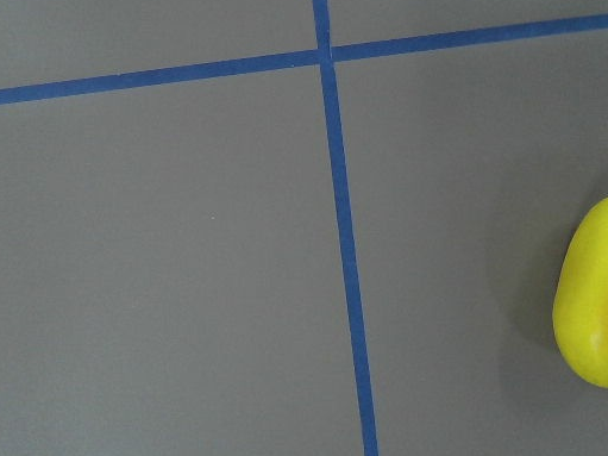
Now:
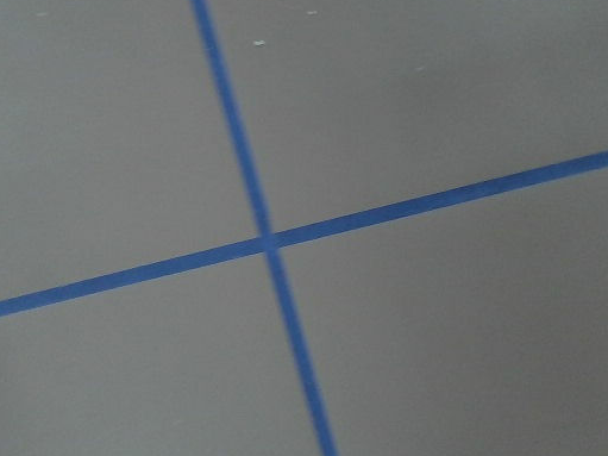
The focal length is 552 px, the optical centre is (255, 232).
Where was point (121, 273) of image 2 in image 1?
[178, 68]
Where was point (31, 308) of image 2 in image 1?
[85, 93]
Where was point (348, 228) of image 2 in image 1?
[403, 50]
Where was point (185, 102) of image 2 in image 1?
out of view
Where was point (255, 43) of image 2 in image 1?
out of view
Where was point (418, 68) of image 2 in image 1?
out of view
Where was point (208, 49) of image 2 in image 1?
out of view
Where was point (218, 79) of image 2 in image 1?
out of view
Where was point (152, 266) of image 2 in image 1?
[209, 65]
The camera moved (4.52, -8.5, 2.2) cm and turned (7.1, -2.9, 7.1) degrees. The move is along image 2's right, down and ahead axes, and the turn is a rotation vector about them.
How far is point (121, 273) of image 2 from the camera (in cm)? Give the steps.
Match in image 1: (178, 68)
Lens distortion: small
With the camera's turn undone = (178, 68) rotated by (-7.1, 2.9, -7.1) degrees = (193, 149)
Shift in y = 149 - 273 = -124 px
Pixels from centre = 149 - 232 = -83 px
Depth = (focal length · move down - pixels from centre · move ahead) / shift = (552 · (-8.5) - (-83) · 2.2) / (-124) = (-4692 - (-182.6)) / (-124) = -4509.4 / (-124) = 36.4 cm
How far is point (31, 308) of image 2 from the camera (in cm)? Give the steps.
Match in image 1: (85, 93)
Lens distortion: small
With the camera's turn undone = (85, 93) rotated by (-7.1, 2.9, -7.1) degrees = (107, 185)
Shift in y = 185 - 308 = -123 px
Pixels from centre = 185 - 232 = -47 px
Depth = (focal length · move down - pixels from centre · move ahead) / shift = (552 · (-8.5) - (-47) · 2.2) / (-123) = (-4692 - (-103.4)) / (-123) = -4588.6 / (-123) = 37.3 cm
